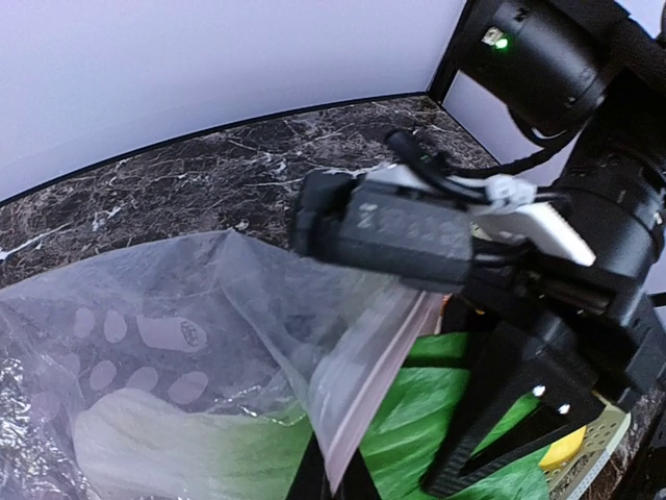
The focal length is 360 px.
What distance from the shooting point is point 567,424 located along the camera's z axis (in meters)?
0.11

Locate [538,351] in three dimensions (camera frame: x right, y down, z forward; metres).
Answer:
(0.066, 0.031, 0.094)

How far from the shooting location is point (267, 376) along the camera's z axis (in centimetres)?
26.2

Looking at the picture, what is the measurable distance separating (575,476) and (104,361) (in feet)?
1.42

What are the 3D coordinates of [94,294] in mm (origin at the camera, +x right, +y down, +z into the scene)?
(-220, 41, 292)

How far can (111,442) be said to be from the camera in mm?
224

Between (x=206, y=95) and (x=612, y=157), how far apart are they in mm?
477

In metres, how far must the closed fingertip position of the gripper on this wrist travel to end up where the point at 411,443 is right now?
0.04

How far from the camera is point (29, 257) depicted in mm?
314

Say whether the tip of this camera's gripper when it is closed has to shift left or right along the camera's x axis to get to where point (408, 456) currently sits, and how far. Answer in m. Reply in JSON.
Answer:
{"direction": "right", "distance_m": 0.028}

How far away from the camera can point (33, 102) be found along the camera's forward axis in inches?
11.93

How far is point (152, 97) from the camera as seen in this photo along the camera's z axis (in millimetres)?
403

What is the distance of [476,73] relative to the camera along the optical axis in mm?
121

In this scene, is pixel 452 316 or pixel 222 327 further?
pixel 222 327

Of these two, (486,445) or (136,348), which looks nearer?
(486,445)

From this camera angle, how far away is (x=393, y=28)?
1.672 feet

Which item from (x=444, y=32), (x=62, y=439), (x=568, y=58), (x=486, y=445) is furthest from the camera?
(x=444, y=32)

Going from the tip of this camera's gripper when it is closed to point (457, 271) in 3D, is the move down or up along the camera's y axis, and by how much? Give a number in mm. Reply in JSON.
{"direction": "up", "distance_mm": 49}

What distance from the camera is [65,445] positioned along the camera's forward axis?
0.716 ft

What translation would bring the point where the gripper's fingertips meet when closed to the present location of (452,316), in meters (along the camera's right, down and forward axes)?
(0.048, -0.028, 0.042)

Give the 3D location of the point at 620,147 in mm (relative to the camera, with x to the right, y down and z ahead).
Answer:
(116, -41, 102)

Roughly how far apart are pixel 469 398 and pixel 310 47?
0.51 meters

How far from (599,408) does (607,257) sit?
0.198ft

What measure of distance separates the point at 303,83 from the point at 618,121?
491mm

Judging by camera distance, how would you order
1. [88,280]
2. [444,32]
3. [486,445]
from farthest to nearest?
[444,32] > [88,280] > [486,445]

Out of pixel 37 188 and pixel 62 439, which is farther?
pixel 37 188

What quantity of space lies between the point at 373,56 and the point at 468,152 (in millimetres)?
230
